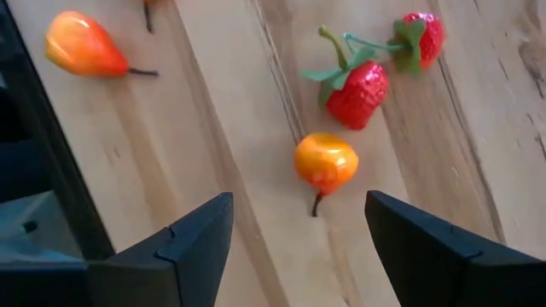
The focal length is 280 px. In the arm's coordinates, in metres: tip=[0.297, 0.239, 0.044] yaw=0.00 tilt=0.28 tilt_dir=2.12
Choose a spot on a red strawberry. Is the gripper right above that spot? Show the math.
Red strawberry: pixel (355, 83)
Where the gripper would land: (308, 185)
Gap right in the image ≈ 0.020 m
Gap up in the image ≈ 0.047 m
Image right, in the arm's axes = (cos(yaw), sin(yaw)) = (cos(0.00), sin(0.00)) = (1.000, 0.000)
Image up, in the arm's axes = (-sin(yaw), cos(yaw)) = (0.000, 1.000)
Move = gap right × image right + gap up × image up = 0.020 × (1.000, 0.000) + 0.047 × (0.000, 1.000) = (0.020, 0.047) m
Target = tip + move = (0.297, 0.239) + (0.020, 0.047) = (0.317, 0.286) m
Distance to move = √(0.020² + 0.047²) = 0.051 m
Lined up (within 0.02 m)? 0.051 ≥ 0.02, so no
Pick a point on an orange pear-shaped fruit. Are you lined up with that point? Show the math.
Orange pear-shaped fruit: pixel (325, 158)
Where the gripper would land: (308, 185)
Gap right in the image ≈ 0.008 m
Gap up in the image ≈ 0.014 m
Image right, in the arm's axes = (cos(yaw), sin(yaw)) = (cos(0.00), sin(0.00)) = (1.000, 0.000)
Image up, in the arm's axes = (-sin(yaw), cos(yaw)) = (0.000, 1.000)
Move = gap right × image right + gap up × image up = 0.008 × (1.000, 0.000) + 0.014 × (0.000, 1.000) = (0.008, 0.014) m
Target = tip + move = (0.297, 0.239) + (0.008, 0.014) = (0.305, 0.253) m
Distance to move = √(0.008² + 0.014²) = 0.016 m
Lined up (within 0.02 m)? 0.016 < 0.02, so yes
